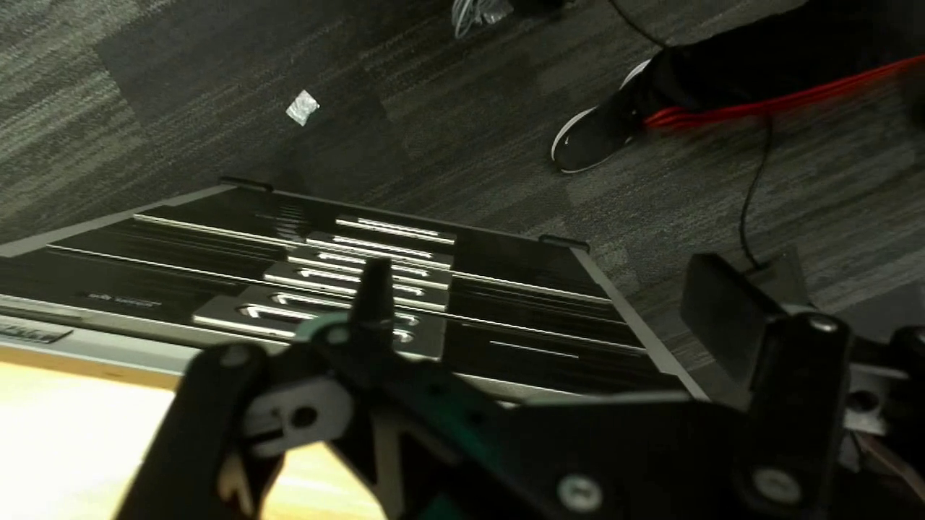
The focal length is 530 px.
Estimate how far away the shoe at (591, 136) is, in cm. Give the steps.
Real span ≈ 18.8 cm
Edge pixels: (553, 160), (628, 114)
Span in pixels = √((628 - 553)² + (160 - 114)²) = 88 px
Depth = focal length · real span / span in pixels = 530 · 18.8 / 88 = 113.2 cm
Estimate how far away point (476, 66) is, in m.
1.175
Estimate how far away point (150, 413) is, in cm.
36.6
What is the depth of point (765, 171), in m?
1.239
